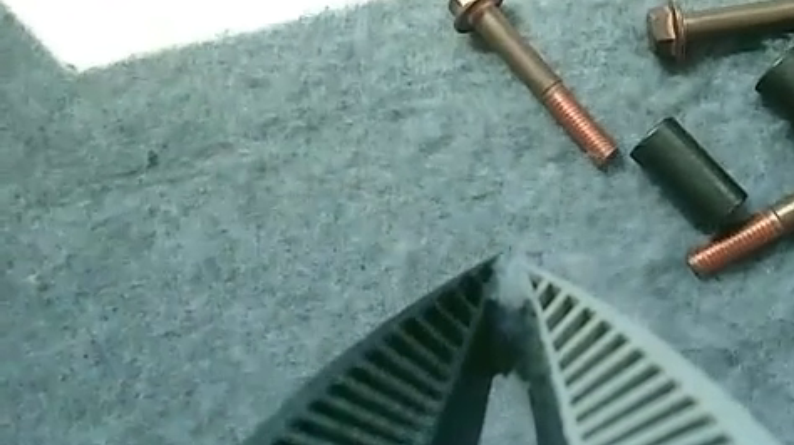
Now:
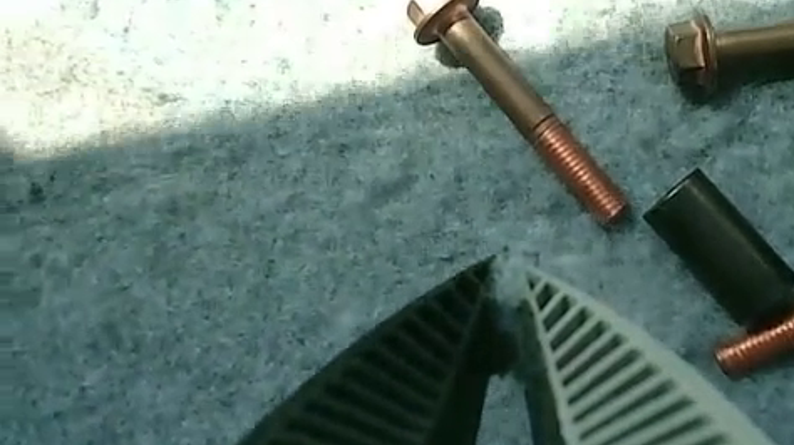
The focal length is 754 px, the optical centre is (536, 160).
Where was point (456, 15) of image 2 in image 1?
[486, 8]
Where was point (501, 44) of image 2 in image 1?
[520, 32]
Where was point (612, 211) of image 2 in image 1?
[606, 153]
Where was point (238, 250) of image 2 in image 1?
[313, 197]
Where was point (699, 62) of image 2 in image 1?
[671, 35]
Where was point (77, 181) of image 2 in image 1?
[186, 148]
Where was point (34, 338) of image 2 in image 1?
[150, 270]
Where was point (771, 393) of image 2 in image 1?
[733, 290]
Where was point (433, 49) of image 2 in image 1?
[467, 36]
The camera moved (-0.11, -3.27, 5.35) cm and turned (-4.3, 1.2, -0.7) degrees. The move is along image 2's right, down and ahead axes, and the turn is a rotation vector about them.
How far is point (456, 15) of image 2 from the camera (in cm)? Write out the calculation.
Same point in image 1: (486, 8)
Lens distortion: small
Corrected for the turn = (486, 8) rotated by (4.3, -1.2, 0.7) degrees = (471, -53)
Parallax in y = -53 − 15 = -68 px
Pixels from centre = -53 − 160 = -213 px
Depth = (focal length × move down − pixels from centre × move ahead) ÷ parallax = (754 × (-3.27) − (-213) × 5.35) ÷ (-68) = (-2465.58 − (-1139.55)) ÷ (-68) = -1326.03 ÷ (-68) = 19.5 cm
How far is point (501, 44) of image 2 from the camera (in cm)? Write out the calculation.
Same point in image 1: (520, 32)
Lens distortion: small
Corrected for the turn = (520, 32) rotated by (4.3, -1.2, 0.7) degrees = (506, -27)
Parallax in y = -27 − 44 = -71 px
Pixels from centre = -27 − 160 = -187 px
Depth = (focal length × move down − pixels from centre × move ahead) ÷ parallax = (754 × (-3.27) − (-187) × 5.35) ÷ (-71) = (-2465.58 − (-1000.45)) ÷ (-71) = -1465.13 ÷ (-71) = 20.6 cm
